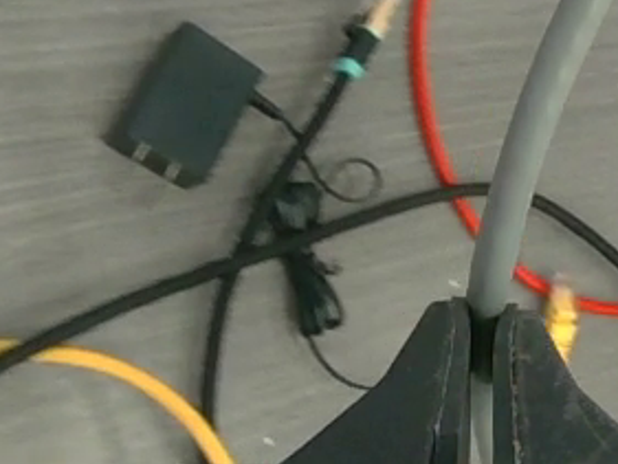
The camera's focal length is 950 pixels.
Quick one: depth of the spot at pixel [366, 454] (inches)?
approx. 4 in

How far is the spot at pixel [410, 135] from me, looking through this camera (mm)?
approx. 415 mm

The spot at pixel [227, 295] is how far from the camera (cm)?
approx. 37 cm

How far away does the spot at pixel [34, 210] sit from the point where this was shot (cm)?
approx. 35 cm

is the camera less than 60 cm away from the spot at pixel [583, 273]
yes

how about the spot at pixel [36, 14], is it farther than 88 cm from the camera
no

